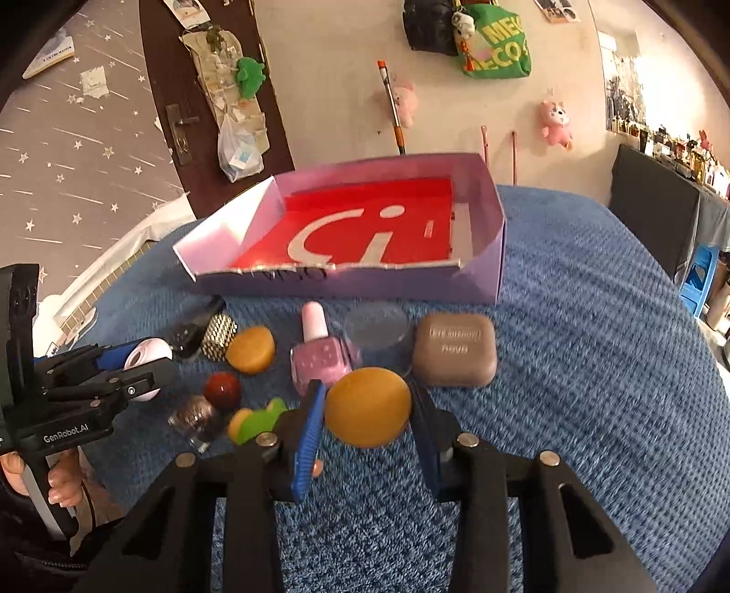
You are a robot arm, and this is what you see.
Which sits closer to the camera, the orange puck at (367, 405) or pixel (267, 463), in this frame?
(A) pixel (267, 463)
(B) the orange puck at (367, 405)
A

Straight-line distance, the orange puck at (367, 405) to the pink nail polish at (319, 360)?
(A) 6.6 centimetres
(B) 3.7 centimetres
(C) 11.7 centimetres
A

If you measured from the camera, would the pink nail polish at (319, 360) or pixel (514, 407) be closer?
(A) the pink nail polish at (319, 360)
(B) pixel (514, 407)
B

